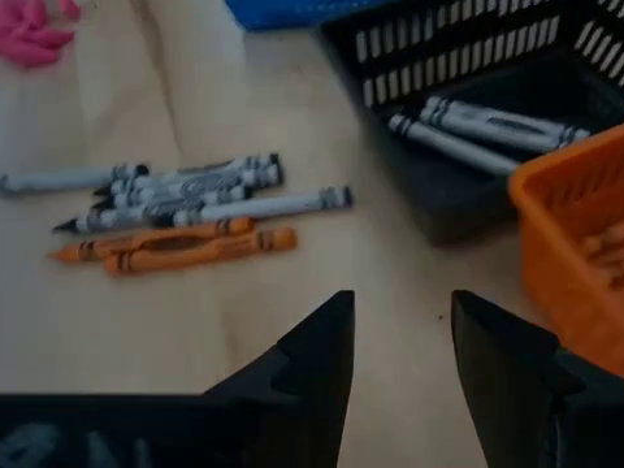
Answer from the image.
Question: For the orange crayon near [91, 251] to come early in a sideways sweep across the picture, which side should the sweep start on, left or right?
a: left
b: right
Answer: a

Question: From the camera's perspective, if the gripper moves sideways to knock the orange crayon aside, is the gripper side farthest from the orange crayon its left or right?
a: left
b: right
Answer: b

